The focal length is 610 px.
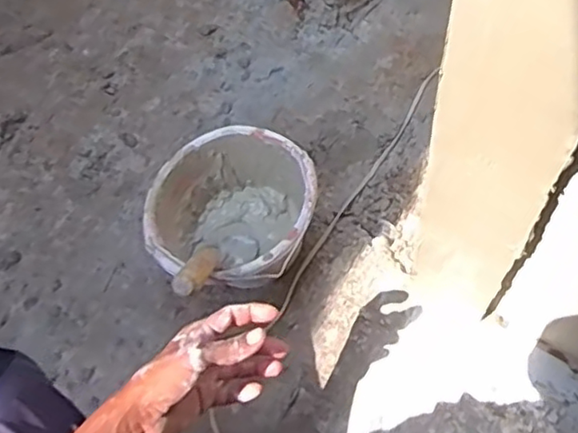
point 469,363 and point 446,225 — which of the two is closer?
point 446,225

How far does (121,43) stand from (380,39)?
51.5 cm

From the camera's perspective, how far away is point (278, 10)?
1233 millimetres

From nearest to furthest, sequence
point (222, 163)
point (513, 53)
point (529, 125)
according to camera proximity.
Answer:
point (513, 53)
point (529, 125)
point (222, 163)

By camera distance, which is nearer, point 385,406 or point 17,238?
point 385,406

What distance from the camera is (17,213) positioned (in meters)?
1.116

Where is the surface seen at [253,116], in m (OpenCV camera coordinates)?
(-0.062, -0.190, 1.146)

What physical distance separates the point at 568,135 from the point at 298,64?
32.46 inches

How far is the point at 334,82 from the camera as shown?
1.149 m

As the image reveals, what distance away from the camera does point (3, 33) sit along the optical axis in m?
1.282

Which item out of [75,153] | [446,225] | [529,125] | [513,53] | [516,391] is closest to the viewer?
[513,53]

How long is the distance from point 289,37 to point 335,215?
409 millimetres

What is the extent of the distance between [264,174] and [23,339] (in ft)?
1.376

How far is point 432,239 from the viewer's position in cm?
72.8

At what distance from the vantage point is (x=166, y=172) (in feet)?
3.110

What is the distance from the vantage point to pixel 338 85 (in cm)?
114.6

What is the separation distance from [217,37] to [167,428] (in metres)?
0.834

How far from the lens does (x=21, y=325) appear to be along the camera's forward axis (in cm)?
103.1

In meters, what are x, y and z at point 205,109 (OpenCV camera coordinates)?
(-0.150, -0.203, 1.159)

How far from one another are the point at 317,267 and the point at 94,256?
14.19 inches

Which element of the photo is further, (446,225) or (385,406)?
(385,406)

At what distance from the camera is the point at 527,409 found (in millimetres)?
810

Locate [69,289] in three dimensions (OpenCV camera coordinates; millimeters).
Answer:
(-329, 102, 1049)
